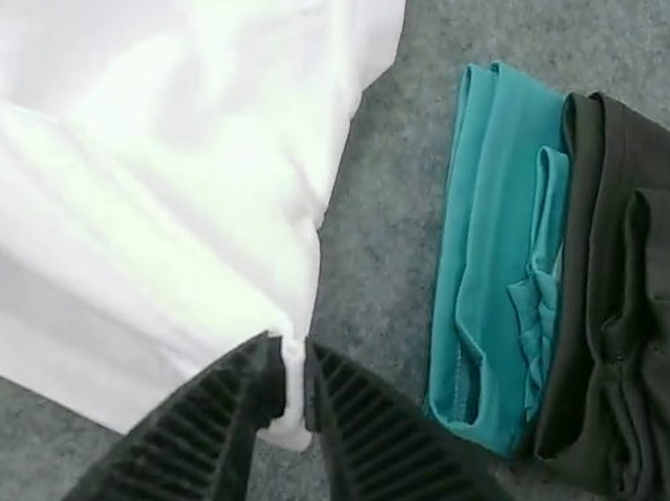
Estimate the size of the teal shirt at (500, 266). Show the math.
True size ~ 14.6 cm
Opposite edges: (482, 445), (520, 71)
Size in pixels = sqrt((520 - 482)**2 + (445 - 71)**2) = 376 px
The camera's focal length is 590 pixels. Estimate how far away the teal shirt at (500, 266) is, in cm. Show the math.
Depth = focal length * true size / size in pixels = 590 * 14.6 / 376 = 22.9 cm
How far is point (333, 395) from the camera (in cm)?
11.1
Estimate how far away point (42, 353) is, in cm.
15.7
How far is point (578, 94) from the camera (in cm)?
26.4
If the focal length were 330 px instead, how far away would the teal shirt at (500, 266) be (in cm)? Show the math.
Depth = focal length * true size / size in pixels = 330 * 14.6 / 376 = 12.8 cm
